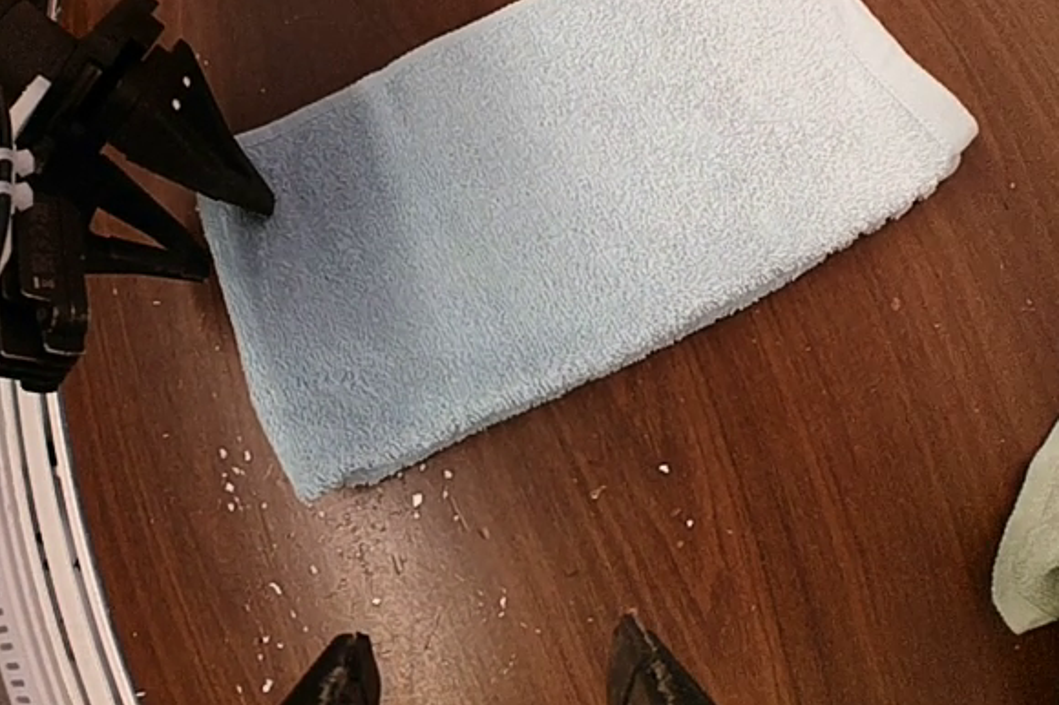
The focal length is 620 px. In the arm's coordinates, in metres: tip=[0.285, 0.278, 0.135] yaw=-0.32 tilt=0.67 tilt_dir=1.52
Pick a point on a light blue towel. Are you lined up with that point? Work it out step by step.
Light blue towel: at (590, 172)
Spot straight below the gripper: (566, 560)
Offset right in the image ≈ 0.017 m
Offset up in the image ≈ 0.139 m
Image right, in the arm's axes = (cos(yaw), sin(yaw)) = (cos(-0.32), sin(-0.32)) = (0.949, -0.315)
Image up, in the arm's axes = (-sin(yaw), cos(yaw)) = (0.315, 0.949)
Move = offset right × image right + offset up × image up = 0.017 × (0.949, -0.315) + 0.139 × (0.315, 0.949) = (0.060, 0.127) m
Goal = tip + move = (0.285, 0.278) + (0.060, 0.127) = (0.345, 0.405) m
Length of the move = √(0.060² + 0.127²) = 0.140 m
Lined up (within 0.02 m)? 0.140 ≥ 0.02, so no
